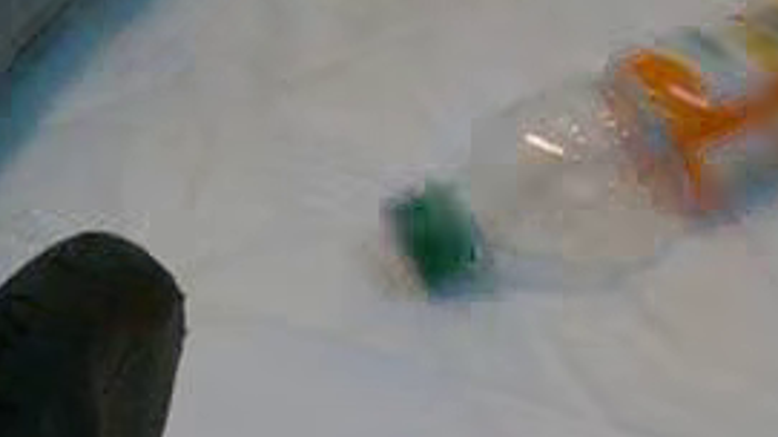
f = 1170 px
From the image, the width of the green cap seen at column 434, row 231 is estimated at 0.9 inches.
Based on the photo, the length of the green cap seen at column 434, row 231 is estimated at 1.3 inches.
From the viewpoint of this photo, the bottle seen at column 589, row 173 is 15.6 inches away.
The straight-line distance between the green cap seen at column 434, row 231 and the bottle seen at column 589, row 173 is 2.7 inches.
